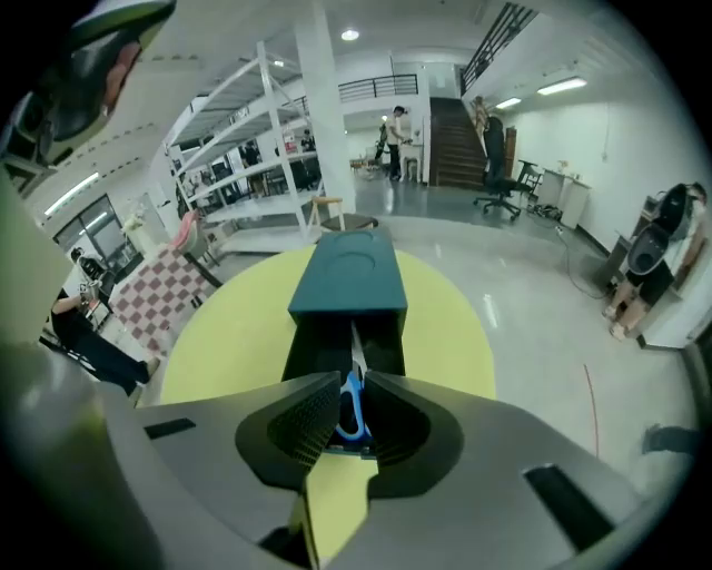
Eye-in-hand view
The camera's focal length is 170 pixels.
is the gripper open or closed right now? Nearly closed, small gap
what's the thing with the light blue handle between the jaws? It looks like a pair of scissors.
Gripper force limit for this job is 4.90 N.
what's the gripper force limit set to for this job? The gripper force limit is 4.90 N.
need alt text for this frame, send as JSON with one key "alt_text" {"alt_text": "Wrist camera view of a gripper at a blue-handled tool in the open drawer of a dark teal box on a round yellow table, in a large workshop"}
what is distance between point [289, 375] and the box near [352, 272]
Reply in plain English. Best guess: 15.3 centimetres.
